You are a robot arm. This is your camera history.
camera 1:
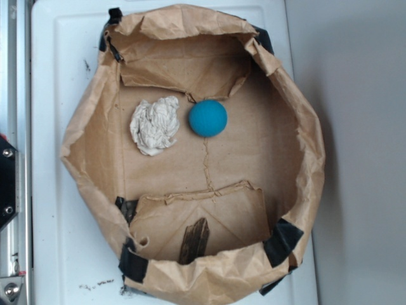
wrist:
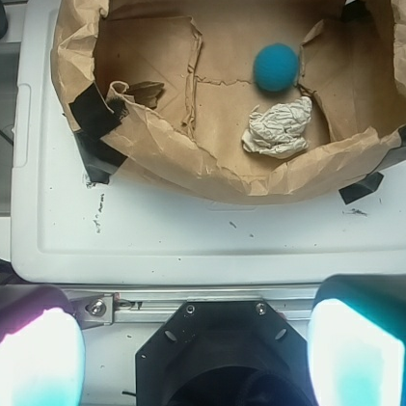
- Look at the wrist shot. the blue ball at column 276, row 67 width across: 4.0 centimeters
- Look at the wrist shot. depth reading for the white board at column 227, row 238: 28.4 centimeters
